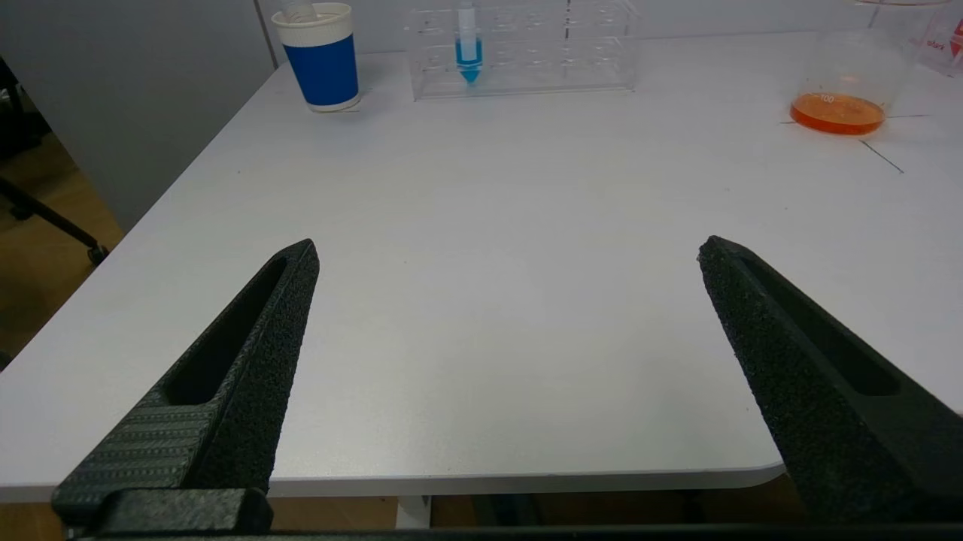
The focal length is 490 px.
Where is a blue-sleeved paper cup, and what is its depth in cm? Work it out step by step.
Position in the image: (319, 40)
Endpoints: (292, 65), (355, 49)
Size in the image = √((355 − 292)² + (65 − 49)²) = 65 px
Physical size ≈ 6.5 cm
Depth = focal length × physical size ÷ size in the image = 490 × 6.5 ÷ 65 = 49.0 cm
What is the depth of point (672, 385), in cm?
24.4
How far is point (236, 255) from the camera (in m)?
0.342
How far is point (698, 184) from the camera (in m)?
0.377
